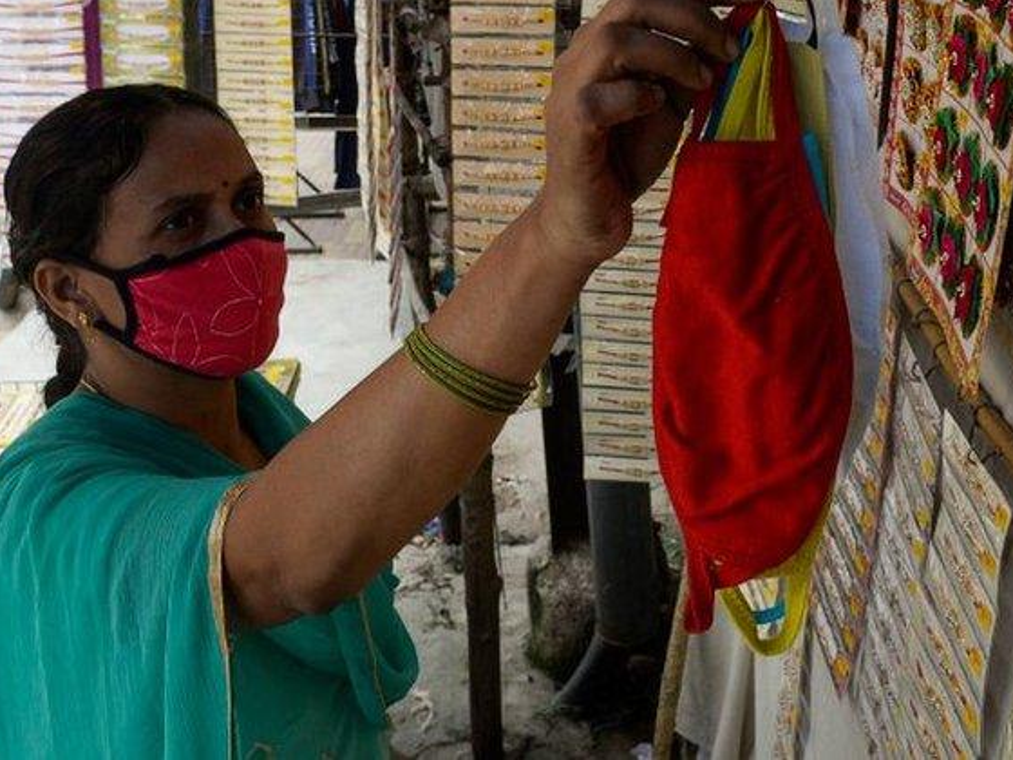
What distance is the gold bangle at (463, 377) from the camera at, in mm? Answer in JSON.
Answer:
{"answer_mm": 1173}
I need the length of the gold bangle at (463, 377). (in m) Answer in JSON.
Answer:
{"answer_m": 0.076}
